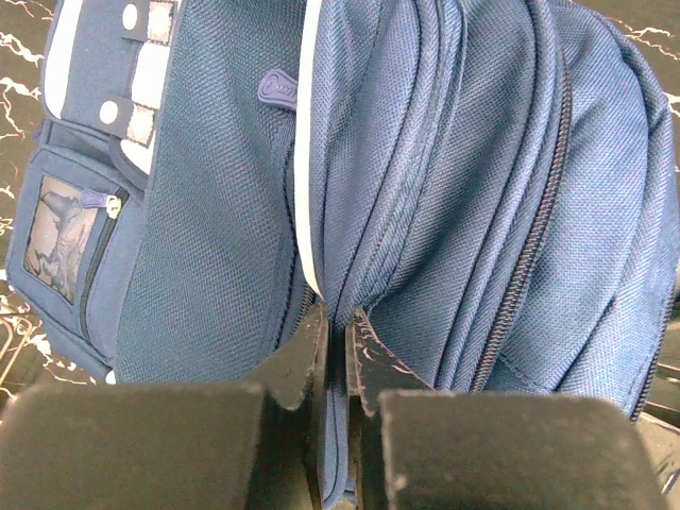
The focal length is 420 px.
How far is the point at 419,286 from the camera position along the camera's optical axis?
0.130 meters

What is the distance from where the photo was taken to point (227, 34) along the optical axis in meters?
0.152

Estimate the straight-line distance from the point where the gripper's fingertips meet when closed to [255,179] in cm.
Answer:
5.6

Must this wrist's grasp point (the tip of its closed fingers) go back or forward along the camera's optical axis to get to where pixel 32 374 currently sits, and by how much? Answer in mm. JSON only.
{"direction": "forward", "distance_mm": 245}

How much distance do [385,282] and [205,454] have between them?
0.322 feet

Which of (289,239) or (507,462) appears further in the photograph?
(289,239)

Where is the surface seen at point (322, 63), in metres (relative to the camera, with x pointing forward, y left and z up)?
(0.128, 0.006, 0.061)

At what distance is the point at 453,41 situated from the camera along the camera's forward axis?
0.128 meters

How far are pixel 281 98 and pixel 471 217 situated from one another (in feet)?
0.266

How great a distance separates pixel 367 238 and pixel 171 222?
0.256 feet

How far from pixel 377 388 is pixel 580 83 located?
12.7 centimetres

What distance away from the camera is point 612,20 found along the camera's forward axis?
0.382 m

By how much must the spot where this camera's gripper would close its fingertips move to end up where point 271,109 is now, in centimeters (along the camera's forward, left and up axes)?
(0.5, 2.4, 7.5)

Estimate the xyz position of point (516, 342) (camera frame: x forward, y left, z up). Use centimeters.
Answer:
(13.5, -5.7, -2.7)

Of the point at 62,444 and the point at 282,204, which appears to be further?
the point at 282,204

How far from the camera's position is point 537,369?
0.133m

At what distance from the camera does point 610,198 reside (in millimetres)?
132

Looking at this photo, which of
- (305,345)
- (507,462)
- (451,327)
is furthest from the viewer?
(451,327)

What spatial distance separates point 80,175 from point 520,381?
256 mm

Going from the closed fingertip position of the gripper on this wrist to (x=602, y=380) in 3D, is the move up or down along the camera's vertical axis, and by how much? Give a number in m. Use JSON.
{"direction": "down", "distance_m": 0.021}

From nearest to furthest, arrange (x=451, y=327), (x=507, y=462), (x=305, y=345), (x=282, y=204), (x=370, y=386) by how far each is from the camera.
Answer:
(x=507, y=462) < (x=370, y=386) < (x=305, y=345) < (x=451, y=327) < (x=282, y=204)

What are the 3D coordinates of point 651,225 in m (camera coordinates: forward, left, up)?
(0.133, -0.100, 0.011)

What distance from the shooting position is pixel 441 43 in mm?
128

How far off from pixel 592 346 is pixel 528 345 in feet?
0.070

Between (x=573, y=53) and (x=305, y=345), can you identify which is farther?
(x=573, y=53)

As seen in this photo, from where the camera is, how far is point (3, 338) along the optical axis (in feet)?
1.300

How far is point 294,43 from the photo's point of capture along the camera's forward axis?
0.155 m
